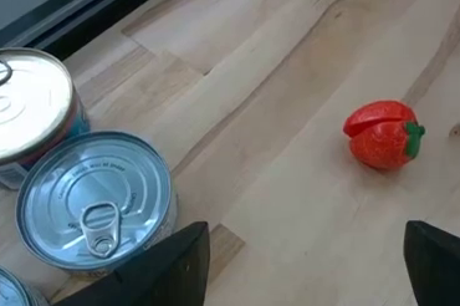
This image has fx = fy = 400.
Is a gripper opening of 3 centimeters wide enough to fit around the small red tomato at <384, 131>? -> Nope.
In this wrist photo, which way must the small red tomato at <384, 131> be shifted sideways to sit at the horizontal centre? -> Left.
